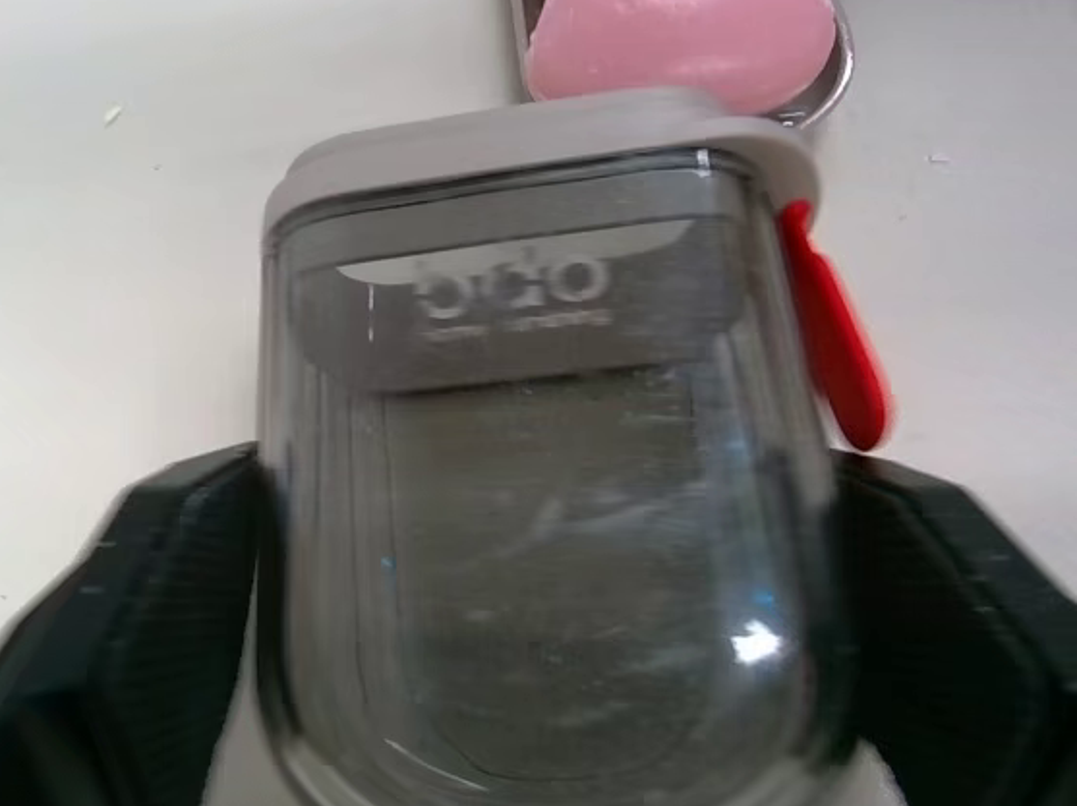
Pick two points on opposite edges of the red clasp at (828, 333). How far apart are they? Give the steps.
Physical span: about 3.0 cm
Endpoints: (777, 223), (879, 442)
Span in the image = sqrt((879 - 777)^2 + (442 - 223)^2) = 242 px
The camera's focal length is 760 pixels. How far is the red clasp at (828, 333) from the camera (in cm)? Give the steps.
Distance from the camera = focal length * physical span / span in the image = 760 * 3.0 / 242 = 9.4 cm
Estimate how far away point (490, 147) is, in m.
0.094
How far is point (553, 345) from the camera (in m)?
0.088
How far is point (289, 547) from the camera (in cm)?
8.8
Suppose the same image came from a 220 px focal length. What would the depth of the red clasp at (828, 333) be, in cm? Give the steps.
Distance from the camera = focal length * physical span / span in the image = 220 * 3.0 / 242 = 2.7 cm
